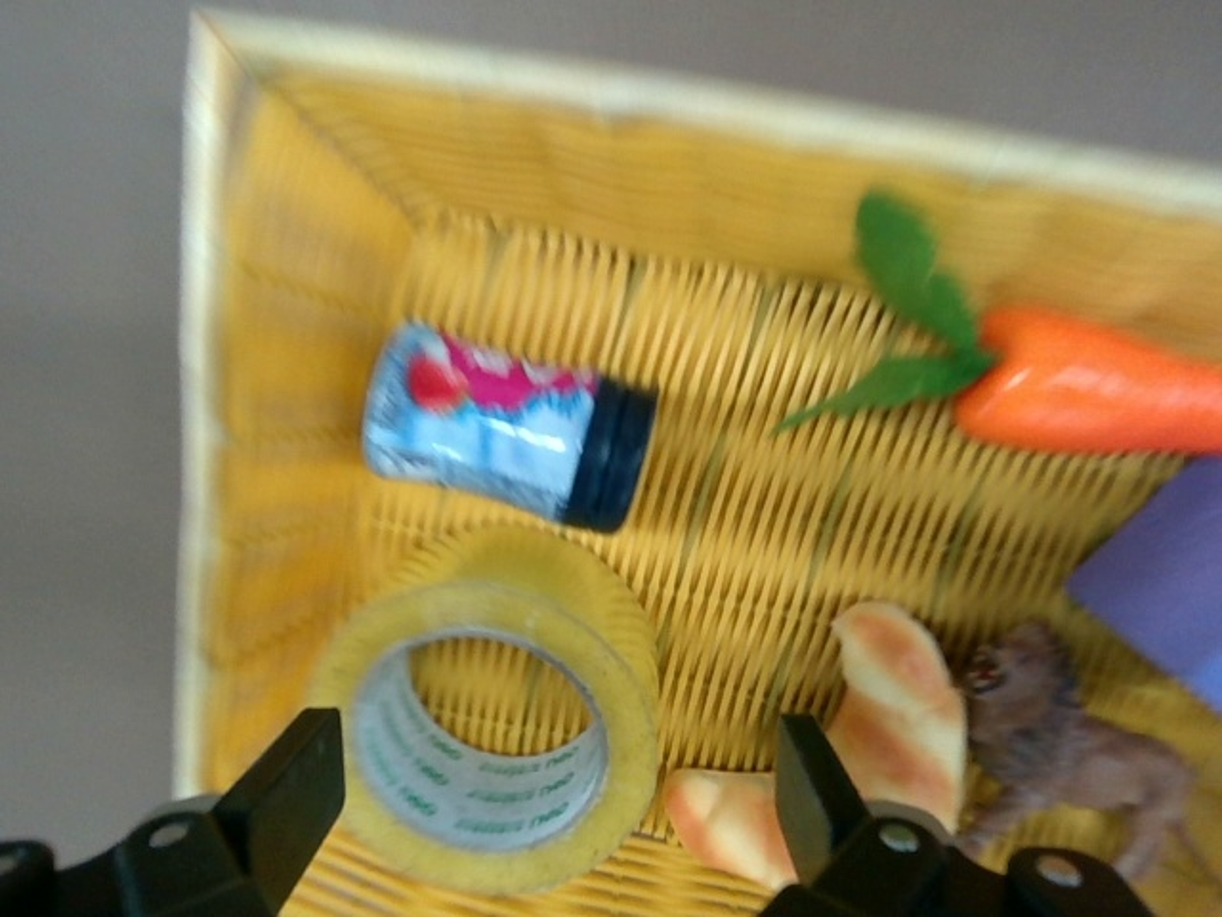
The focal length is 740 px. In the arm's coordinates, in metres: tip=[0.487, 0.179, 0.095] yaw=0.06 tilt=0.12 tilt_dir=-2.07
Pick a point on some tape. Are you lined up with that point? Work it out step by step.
Tape: pixel (617, 671)
Going straight down, the gripper lands at: (590, 619)
Gap right in the picture ≈ 0.008 m
Gap up in the picture ≈ -0.015 m
Picture right, in the arm's axes = (cos(yaw), sin(yaw)) = (cos(0.06), sin(0.06)) = (0.998, 0.060)
Picture up, in the arm's axes = (-sin(yaw), cos(yaw)) = (-0.060, 0.998)
Move = gap right · picture right + gap up · picture up = 0.008 · (0.998, 0.060) + (-0.015) · (-0.060, 0.998) = (0.009, -0.014) m
New position = tip + move = (0.487, 0.179) + (0.009, -0.014) = (0.496, 0.165) m
Length of the move = √(0.009² + (-0.014)²) = 0.017 m
Lined up (within 0.02 m)? 0.017 < 0.02, so yes
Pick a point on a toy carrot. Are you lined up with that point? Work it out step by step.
Toy carrot: pixel (1089, 383)
Going straight down, the gripper lands at: (590, 619)
Gap right in the picture ≈ 0.141 m
Gap up in the picture ≈ 0.070 m
Picture right, in the arm's axes = (cos(yaw), sin(yaw)) = (cos(0.06), sin(0.06)) = (0.998, 0.060)
Picture up, in the arm's axes = (-sin(yaw), cos(yaw)) = (-0.060, 0.998)
Move = gap right · picture right + gap up · picture up = 0.141 · (0.998, 0.060) + 0.070 · (-0.060, 0.998) = (0.137, 0.078) m
New position = tip + move = (0.487, 0.179) + (0.137, 0.078) = (0.624, 0.257) m
Length of the move = √(0.137² + 0.078²) = 0.158 m
Lined up (within 0.02 m)? 0.158 ≥ 0.02, so no
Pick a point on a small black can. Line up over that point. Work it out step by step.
Small black can: pixel (505, 425)
Going straight down, the gripper lands at: (590, 619)
Gap right in the picture ≈ -0.022 m
Gap up in the picture ≈ 0.059 m
Picture right, in the arm's axes = (cos(yaw), sin(yaw)) = (cos(0.06), sin(0.06)) = (0.998, 0.060)
Picture up, in the arm's axes = (-sin(yaw), cos(yaw)) = (-0.060, 0.998)
Move = gap right · picture right + gap up · picture up = -0.022 · (0.998, 0.060) + 0.059 · (-0.060, 0.998) = (-0.025, 0.058) m
New position = tip + move = (0.487, 0.179) + (-0.025, 0.058) = (0.462, 0.237) m
Length of the move = √((-0.025)² + 0.058²) = 0.063 m
Already lined up (within 0.02 m)? 0.063 ≥ 0.02, so no
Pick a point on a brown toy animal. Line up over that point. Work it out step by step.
Brown toy animal: pixel (1070, 749)
Going straight down, the gripper lands at: (590, 619)
Gap right in the picture ≈ 0.153 m
Gap up in the picture ≈ -0.050 m
Picture right, in the arm's axes = (cos(yaw), sin(yaw)) = (cos(0.06), sin(0.06)) = (0.998, 0.060)
Picture up, in the arm's axes = (-sin(yaw), cos(yaw)) = (-0.060, 0.998)
Move = gap right · picture right + gap up · picture up = 0.153 · (0.998, 0.060) + (-0.050) · (-0.060, 0.998) = (0.156, -0.041) m
New position = tip + move = (0.487, 0.179) + (0.156, -0.041) = (0.643, 0.138) m
Length of the move = √(0.156² + (-0.041)²) = 0.161 m
Already lined up (within 0.02 m)? 0.161 ≥ 0.02, so no
